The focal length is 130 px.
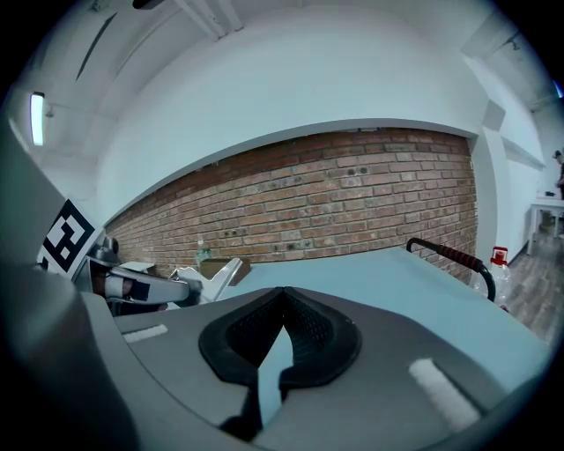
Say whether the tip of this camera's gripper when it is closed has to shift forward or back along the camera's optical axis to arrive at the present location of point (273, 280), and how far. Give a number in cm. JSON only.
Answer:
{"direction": "forward", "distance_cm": 44.1}

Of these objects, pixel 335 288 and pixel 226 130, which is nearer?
pixel 335 288

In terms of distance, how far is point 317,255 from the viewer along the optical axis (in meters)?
0.70

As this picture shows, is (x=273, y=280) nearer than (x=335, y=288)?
No

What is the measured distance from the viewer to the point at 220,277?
7.48 inches

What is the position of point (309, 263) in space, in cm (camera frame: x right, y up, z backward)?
(13.3, -20.5, -65.6)

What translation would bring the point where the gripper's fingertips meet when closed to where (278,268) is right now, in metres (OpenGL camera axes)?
(-0.022, -0.177, -0.559)

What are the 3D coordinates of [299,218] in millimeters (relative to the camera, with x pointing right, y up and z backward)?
(82, 26, -698)

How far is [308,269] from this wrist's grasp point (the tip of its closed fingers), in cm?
52.6

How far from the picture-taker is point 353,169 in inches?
24.04

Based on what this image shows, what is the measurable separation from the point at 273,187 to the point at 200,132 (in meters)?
0.55

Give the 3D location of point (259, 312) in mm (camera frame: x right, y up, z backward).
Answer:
(-15, -56, -74)

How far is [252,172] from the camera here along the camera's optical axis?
2.348 ft

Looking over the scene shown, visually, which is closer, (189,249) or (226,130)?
(226,130)

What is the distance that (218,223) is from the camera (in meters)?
0.80

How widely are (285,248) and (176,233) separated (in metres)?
0.89

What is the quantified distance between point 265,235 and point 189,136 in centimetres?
76.9

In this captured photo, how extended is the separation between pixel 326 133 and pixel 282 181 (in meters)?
0.35

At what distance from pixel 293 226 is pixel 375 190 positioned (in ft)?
1.57

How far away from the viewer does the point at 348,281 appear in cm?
44.0

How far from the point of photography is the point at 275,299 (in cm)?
9.2

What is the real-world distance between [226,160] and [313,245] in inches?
28.17

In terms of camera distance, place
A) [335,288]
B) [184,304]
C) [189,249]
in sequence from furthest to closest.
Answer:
[189,249], [335,288], [184,304]

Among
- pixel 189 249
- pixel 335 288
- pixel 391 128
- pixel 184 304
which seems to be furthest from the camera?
pixel 189 249

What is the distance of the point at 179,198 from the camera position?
851 mm

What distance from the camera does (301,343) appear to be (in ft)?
0.25

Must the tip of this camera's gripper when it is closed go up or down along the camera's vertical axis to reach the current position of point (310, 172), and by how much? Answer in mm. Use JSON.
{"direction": "up", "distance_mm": 320}
